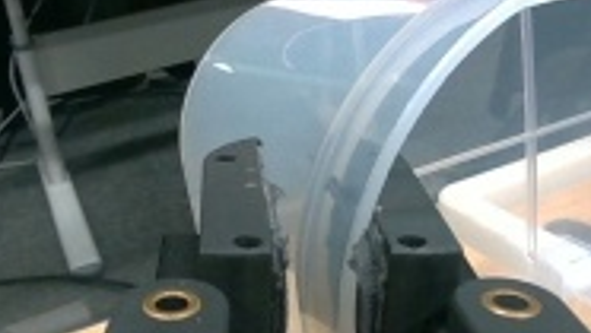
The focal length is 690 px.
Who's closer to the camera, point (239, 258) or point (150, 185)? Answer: Point (239, 258), it seems.
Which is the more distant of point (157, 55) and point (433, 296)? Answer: Point (157, 55) lies farther out.
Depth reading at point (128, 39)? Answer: Depth: 5.4 feet.
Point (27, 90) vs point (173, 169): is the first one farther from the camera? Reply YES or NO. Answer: NO.
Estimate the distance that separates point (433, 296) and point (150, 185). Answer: Estimated: 5.5 feet.
